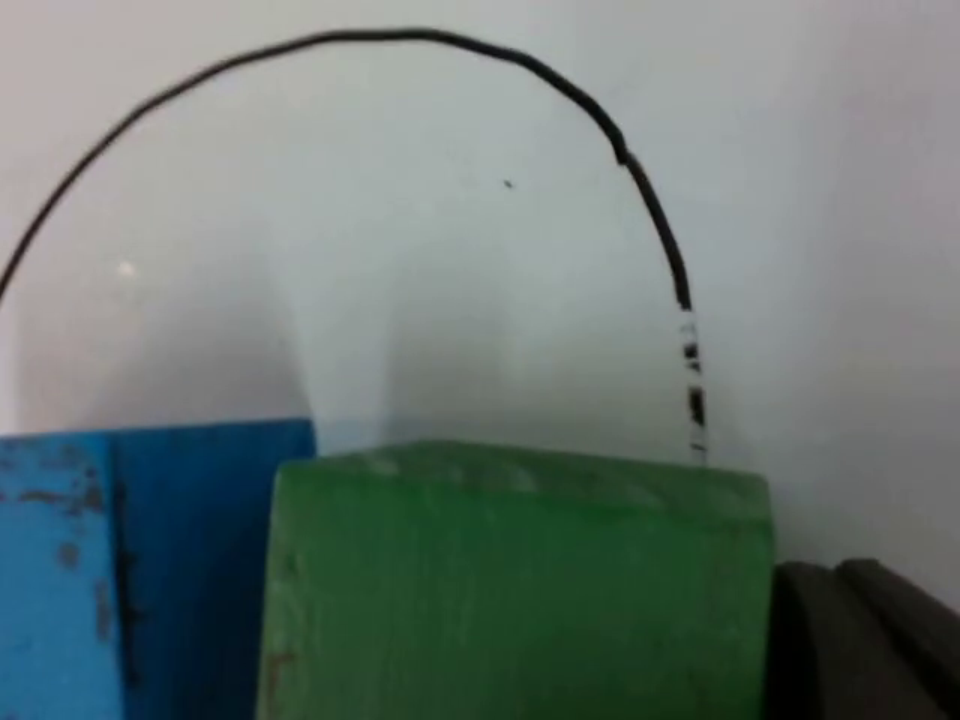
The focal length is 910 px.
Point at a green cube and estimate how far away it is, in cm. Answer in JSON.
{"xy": [518, 593], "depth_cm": 9.0}
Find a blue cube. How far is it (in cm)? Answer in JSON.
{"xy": [152, 570], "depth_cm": 10.2}
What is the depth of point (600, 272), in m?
0.133
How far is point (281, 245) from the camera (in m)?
0.147
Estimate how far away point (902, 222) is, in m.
0.123
